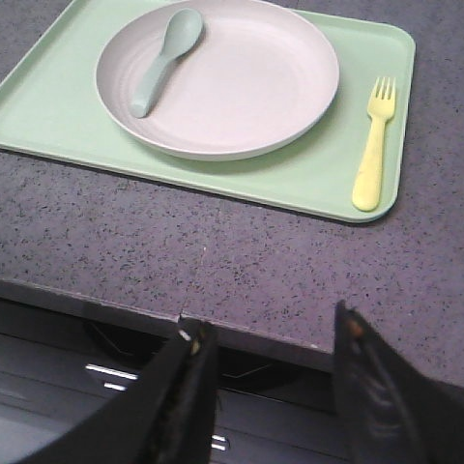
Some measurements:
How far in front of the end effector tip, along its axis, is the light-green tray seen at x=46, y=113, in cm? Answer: 35.5 centimeters
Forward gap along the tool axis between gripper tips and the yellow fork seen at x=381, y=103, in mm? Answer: 369 millimeters
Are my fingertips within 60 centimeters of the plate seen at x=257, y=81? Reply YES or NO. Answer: YES
